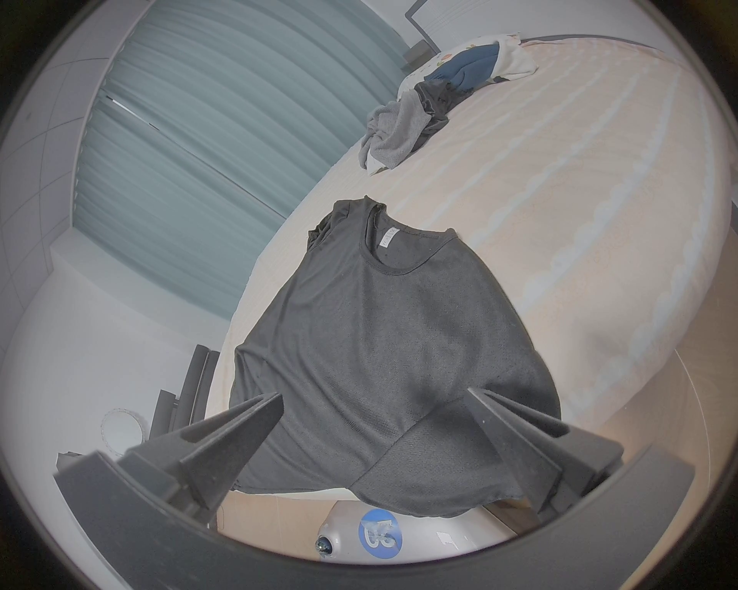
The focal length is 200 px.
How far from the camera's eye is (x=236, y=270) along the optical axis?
187.3 centimetres

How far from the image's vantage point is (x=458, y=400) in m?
0.116

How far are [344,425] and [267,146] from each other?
1760mm

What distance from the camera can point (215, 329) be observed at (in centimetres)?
214.4

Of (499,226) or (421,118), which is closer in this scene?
(499,226)

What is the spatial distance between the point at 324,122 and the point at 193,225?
4.894 ft

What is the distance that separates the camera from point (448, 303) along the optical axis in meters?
0.158

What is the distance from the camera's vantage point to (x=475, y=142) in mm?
235

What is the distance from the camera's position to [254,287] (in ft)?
3.064

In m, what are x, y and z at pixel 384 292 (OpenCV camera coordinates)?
(0.018, -0.002, 0.218)

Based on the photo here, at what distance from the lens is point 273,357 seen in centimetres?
33.9

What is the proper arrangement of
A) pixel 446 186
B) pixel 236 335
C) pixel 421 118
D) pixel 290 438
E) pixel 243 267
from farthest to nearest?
1. pixel 243 267
2. pixel 236 335
3. pixel 421 118
4. pixel 446 186
5. pixel 290 438

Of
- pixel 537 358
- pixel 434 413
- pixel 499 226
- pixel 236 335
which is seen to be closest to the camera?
pixel 537 358

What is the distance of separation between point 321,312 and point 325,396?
12.8 centimetres

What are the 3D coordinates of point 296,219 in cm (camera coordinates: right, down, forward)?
(-38.2, -39.8, 98.3)

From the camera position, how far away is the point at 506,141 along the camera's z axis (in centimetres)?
19.0

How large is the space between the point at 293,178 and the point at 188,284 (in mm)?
1779

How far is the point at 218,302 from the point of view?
83.76 inches

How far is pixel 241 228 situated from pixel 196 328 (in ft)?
4.604

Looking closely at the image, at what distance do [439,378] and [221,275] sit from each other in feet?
7.932

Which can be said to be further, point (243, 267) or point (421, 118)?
point (243, 267)

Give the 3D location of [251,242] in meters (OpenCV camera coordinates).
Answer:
(-1.106, -0.495, 1.693)

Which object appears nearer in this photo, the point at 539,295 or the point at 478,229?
the point at 539,295
